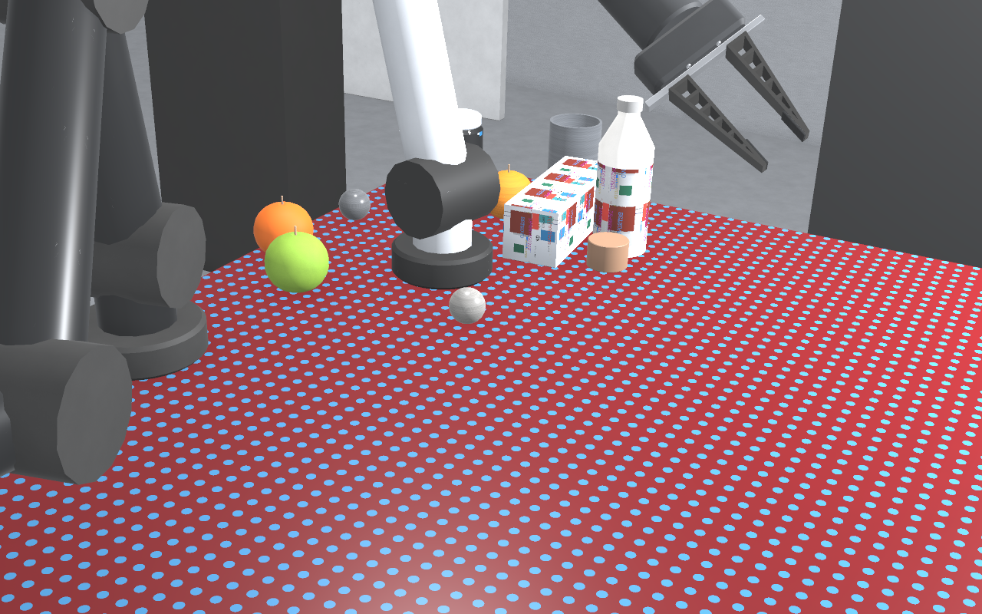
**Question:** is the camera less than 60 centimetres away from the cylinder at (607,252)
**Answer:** No

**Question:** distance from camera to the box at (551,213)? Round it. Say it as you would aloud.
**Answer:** One hundred thirty-seven centimetres

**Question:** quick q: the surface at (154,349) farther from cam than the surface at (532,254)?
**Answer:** No

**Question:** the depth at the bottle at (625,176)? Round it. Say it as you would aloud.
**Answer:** One hundred thirty-nine centimetres

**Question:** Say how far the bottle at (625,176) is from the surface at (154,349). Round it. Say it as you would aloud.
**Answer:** Fifty-eight centimetres

